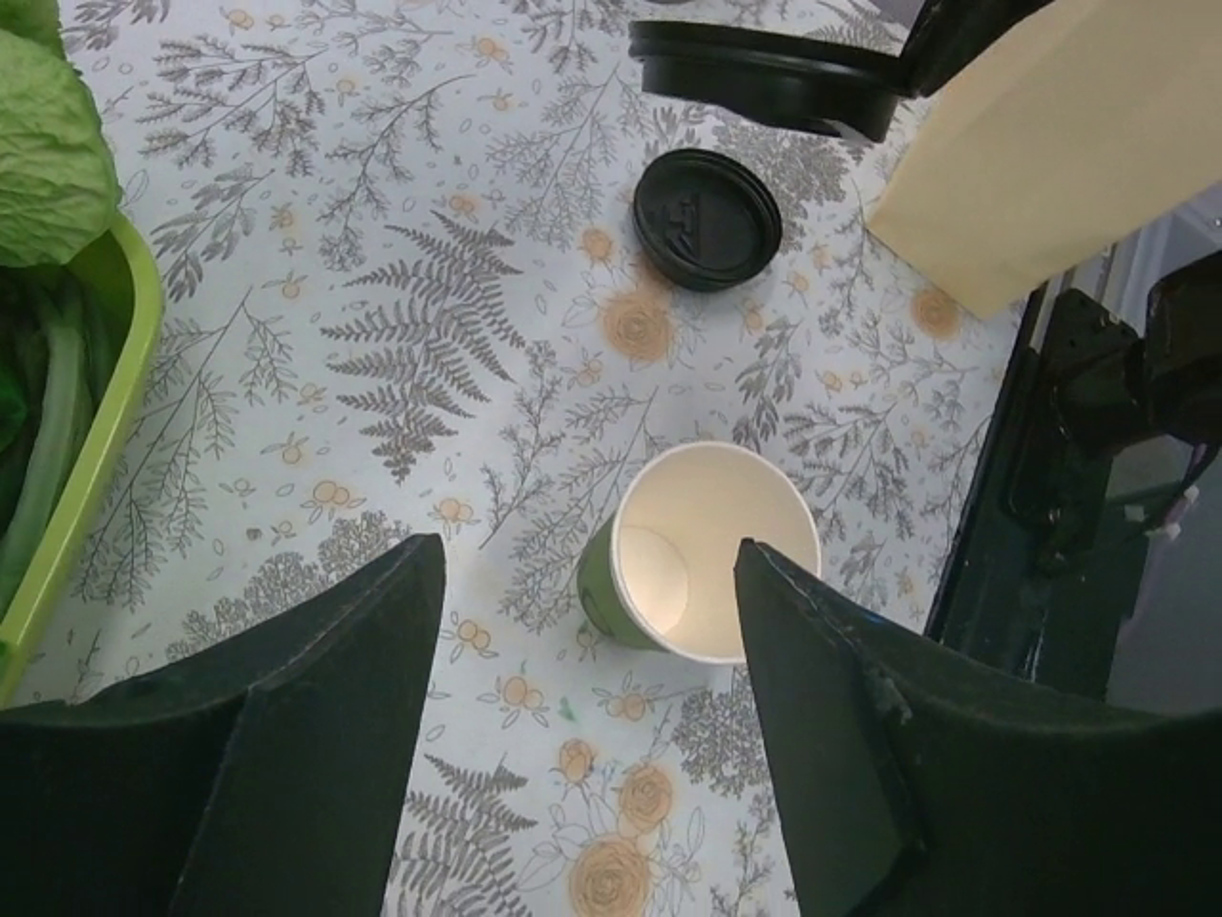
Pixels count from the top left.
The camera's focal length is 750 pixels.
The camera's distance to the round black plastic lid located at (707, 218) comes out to 0.452 metres.
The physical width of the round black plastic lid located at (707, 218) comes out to 0.091 metres.
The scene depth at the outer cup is 0.395 metres.
